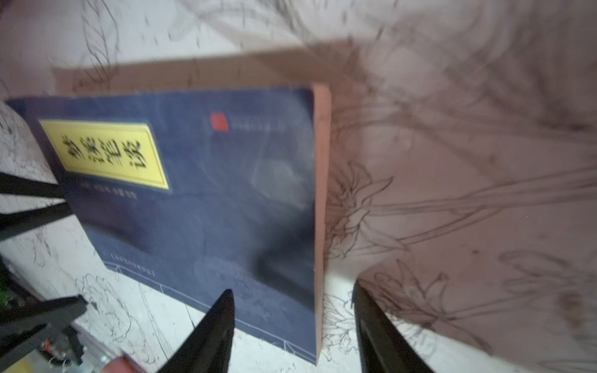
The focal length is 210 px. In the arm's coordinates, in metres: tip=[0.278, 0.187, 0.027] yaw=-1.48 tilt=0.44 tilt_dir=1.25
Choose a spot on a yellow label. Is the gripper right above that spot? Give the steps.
Yellow label: at (106, 149)
Spot straight below the gripper: (293, 295)
Error right in the image ≈ -0.098 m
Error up in the image ≈ 0.058 m
Image right, in the arm's axes = (cos(yaw), sin(yaw)) = (cos(-1.48), sin(-1.48)) = (0.091, -0.996)
Image up, in the arm's axes = (-sin(yaw), cos(yaw)) = (0.996, 0.091)
Move = error right × image right + error up × image up = -0.098 × (0.091, -0.996) + 0.058 × (0.996, 0.091) = (0.049, 0.103) m
New position = tip + move = (0.278, 0.187) + (0.049, 0.103) = (0.327, 0.290) m
Length of the move = √(0.049² + 0.103²) = 0.114 m
Lined up (within 0.02 m)? 0.114 ≥ 0.02, so no
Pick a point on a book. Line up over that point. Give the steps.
Book: at (191, 175)
Spot straight below the gripper: (293, 295)
Error right in the image ≈ -0.044 m
Error up in the image ≈ 0.051 m
Image right, in the arm's axes = (cos(yaw), sin(yaw)) = (cos(-1.48), sin(-1.48)) = (0.091, -0.996)
Image up, in the arm's axes = (-sin(yaw), cos(yaw)) = (0.996, 0.091)
Move = error right × image right + error up × image up = -0.044 × (0.091, -0.996) + 0.051 × (0.996, 0.091) = (0.047, 0.048) m
New position = tip + move = (0.278, 0.187) + (0.047, 0.048) = (0.325, 0.235) m
Length of the move = √(0.047² + 0.048²) = 0.067 m
Already lined up (within 0.02 m)? 0.067 ≥ 0.02, so no
